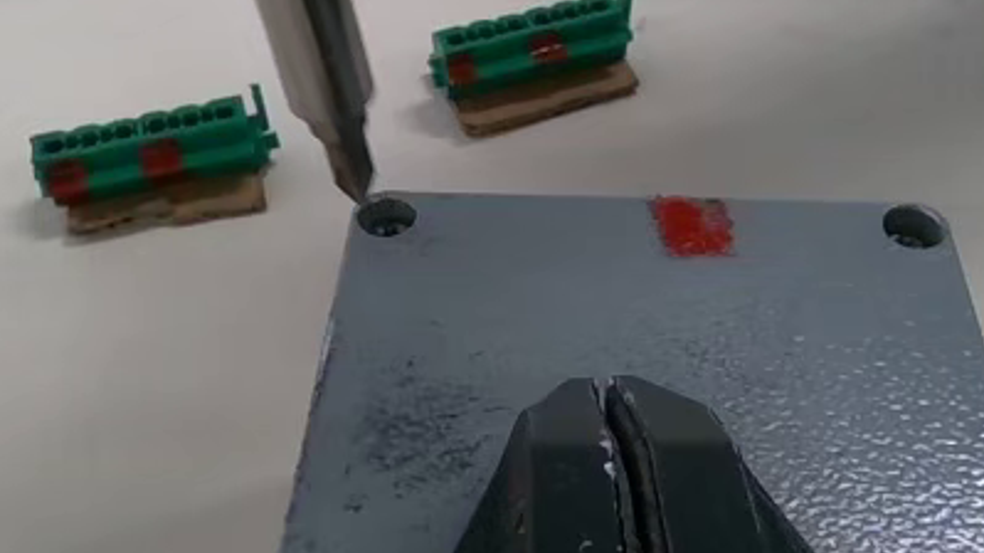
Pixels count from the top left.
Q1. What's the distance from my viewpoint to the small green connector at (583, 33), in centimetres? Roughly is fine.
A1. Around 22cm.

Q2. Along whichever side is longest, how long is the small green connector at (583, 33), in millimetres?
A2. close to 48mm

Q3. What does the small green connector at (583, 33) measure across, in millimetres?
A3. Close to 15mm.

